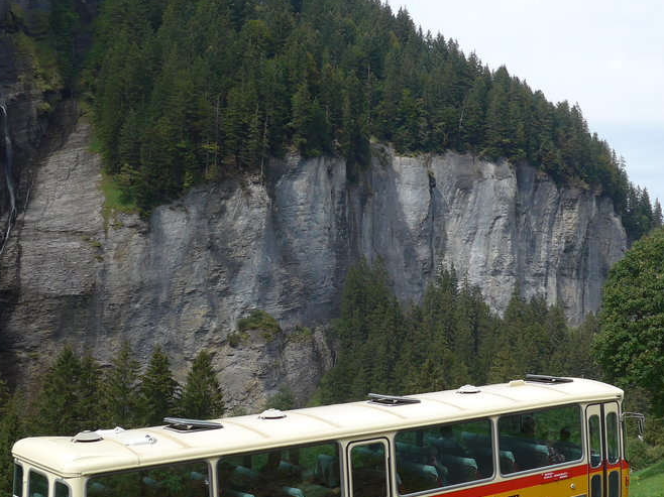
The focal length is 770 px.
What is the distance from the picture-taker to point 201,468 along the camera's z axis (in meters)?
10.3

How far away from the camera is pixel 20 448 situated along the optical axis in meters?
10.9

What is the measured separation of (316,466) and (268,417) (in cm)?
119

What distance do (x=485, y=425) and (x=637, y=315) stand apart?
29829mm

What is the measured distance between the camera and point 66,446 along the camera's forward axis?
10.4 metres

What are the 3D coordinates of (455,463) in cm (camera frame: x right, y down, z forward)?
(200, 348, 1230)

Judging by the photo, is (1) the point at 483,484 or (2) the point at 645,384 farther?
(2) the point at 645,384

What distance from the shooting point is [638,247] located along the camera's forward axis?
137 feet

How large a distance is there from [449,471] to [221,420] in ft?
12.3

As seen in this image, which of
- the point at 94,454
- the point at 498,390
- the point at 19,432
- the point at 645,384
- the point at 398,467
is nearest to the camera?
the point at 94,454

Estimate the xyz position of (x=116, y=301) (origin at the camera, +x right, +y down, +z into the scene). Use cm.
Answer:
(-2157, 543, 7783)

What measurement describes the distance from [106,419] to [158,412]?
12.2 ft

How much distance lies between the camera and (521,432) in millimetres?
13055

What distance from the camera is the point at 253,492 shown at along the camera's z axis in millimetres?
10580

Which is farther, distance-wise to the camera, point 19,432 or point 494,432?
point 19,432

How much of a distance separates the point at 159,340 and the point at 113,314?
529 centimetres

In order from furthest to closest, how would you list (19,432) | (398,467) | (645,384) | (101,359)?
1. (101,359)
2. (19,432)
3. (645,384)
4. (398,467)

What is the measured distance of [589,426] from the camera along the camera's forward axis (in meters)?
13.9

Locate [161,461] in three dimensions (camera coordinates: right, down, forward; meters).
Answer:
(-2.20, 2.77, 9.95)

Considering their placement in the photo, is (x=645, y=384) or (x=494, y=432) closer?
(x=494, y=432)

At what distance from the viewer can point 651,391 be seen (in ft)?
132

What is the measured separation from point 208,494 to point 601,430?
768 centimetres

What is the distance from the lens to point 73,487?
31.3 ft
